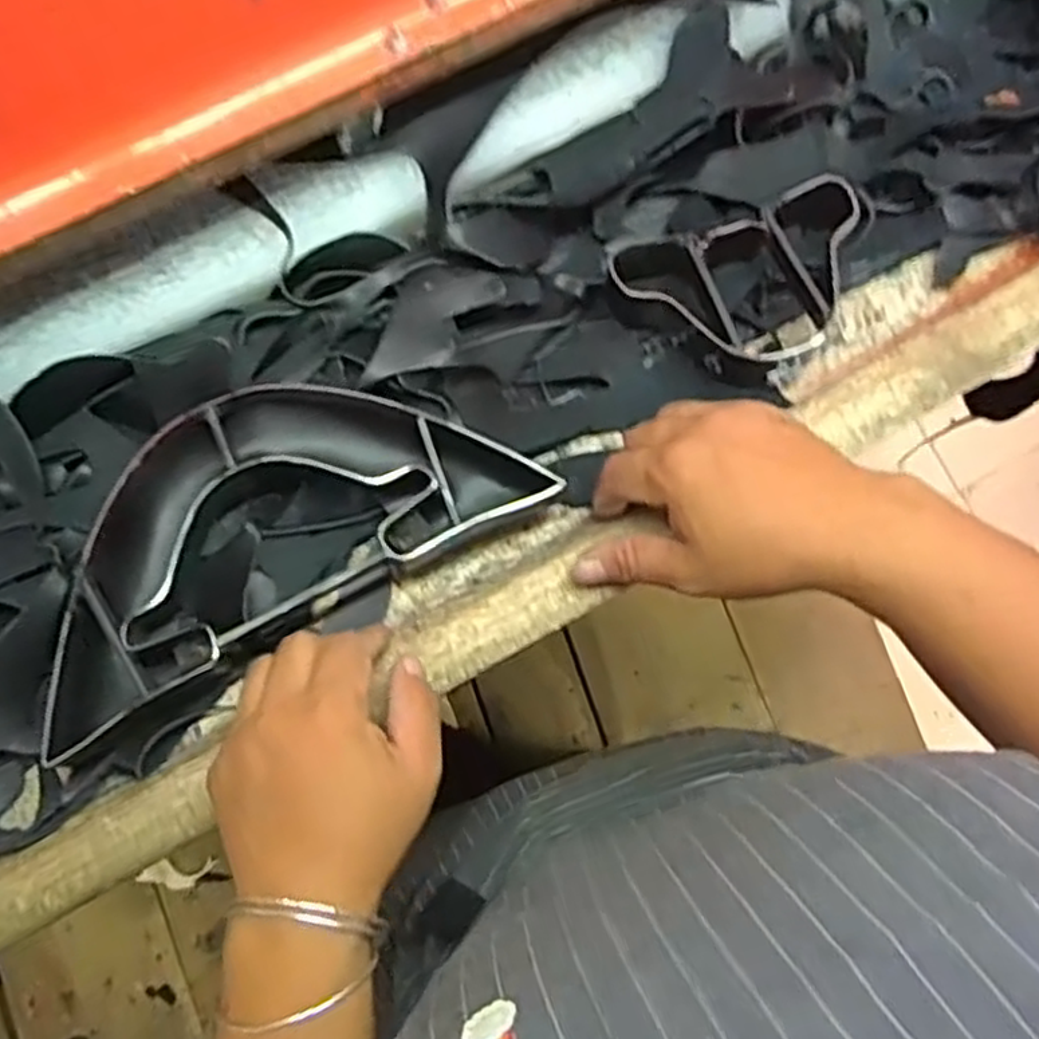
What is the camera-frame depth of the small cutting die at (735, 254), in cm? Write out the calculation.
Edges: (620, 297), (869, 208)
Real size parallel to the image plane ≈ 13.9 cm
Size in the image = sqrt((869 - 620)^2 + (297 - 208)^2) = 264 px
Focal length ≈ 910 px
Distance from the camera = focal length * real size / size in the image = 910 * 13.9 / 264 = 47.9 cm
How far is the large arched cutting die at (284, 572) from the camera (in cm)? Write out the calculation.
Edges: (41, 762), (566, 480)
Real size parallel to the image plane ≈ 28.9 cm
Size in the image = sqrt((566 - 41)^2 + (762 - 480)^2) = 596 px
Distance from the camera = focal length * real size / size in the image = 910 * 28.9 / 596 = 44.1 cm
